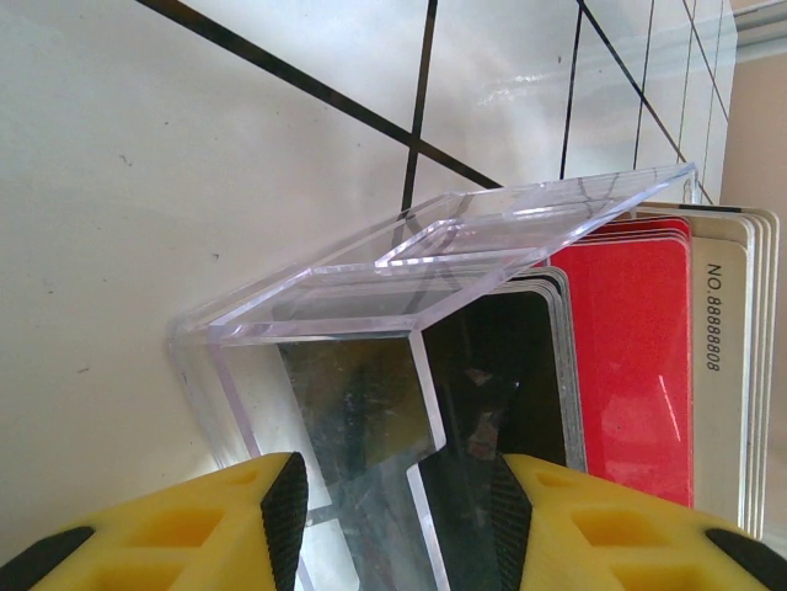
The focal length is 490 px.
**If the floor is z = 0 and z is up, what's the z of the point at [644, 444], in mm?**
61 millimetres

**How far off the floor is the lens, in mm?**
91 millimetres

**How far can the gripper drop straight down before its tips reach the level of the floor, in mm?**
32 millimetres

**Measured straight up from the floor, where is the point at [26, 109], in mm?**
0 millimetres

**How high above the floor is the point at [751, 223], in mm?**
77 millimetres

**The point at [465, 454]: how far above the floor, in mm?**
43 millimetres

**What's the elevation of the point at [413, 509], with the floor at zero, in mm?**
37 millimetres

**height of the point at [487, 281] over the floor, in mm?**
48 millimetres

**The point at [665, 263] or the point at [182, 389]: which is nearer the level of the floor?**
the point at [182, 389]

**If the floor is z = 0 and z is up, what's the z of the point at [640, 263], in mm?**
62 millimetres

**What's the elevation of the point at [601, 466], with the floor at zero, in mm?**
53 millimetres

